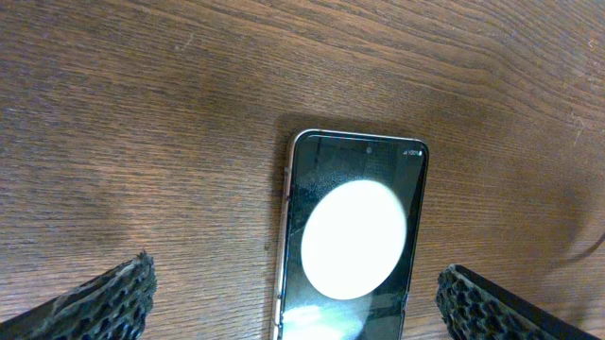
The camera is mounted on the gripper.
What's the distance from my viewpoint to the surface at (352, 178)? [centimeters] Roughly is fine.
roughly 13 centimeters
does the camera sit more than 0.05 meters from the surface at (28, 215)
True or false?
true
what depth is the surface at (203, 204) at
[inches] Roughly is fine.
roughly 5 inches
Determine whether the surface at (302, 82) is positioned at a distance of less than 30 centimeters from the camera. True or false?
true
